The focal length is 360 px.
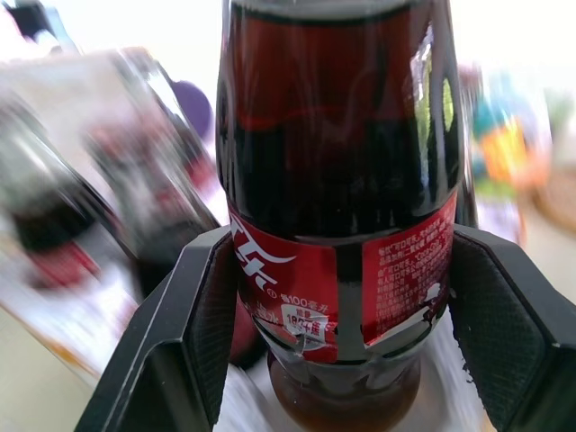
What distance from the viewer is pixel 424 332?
0.076 m

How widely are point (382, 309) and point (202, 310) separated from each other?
34mm

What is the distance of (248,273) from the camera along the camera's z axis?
0.074 m

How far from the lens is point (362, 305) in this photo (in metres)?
0.067

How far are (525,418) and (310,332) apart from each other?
1.56 inches

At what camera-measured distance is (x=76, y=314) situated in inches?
6.85

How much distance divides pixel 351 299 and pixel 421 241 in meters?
0.016

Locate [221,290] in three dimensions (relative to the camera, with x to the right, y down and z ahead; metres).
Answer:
(-0.013, 0.016, 0.075)

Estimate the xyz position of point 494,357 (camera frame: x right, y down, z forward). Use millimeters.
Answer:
(40, 27, 67)

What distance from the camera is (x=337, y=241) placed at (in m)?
0.060

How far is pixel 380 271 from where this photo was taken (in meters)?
0.063

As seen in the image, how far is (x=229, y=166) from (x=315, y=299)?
3.0 centimetres

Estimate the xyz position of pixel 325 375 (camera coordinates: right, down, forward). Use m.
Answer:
(0.010, 0.037, 0.081)

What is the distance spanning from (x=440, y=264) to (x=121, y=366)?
0.060 metres

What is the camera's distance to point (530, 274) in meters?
0.066

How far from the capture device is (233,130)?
0.064 metres

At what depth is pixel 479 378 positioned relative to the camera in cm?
7.2
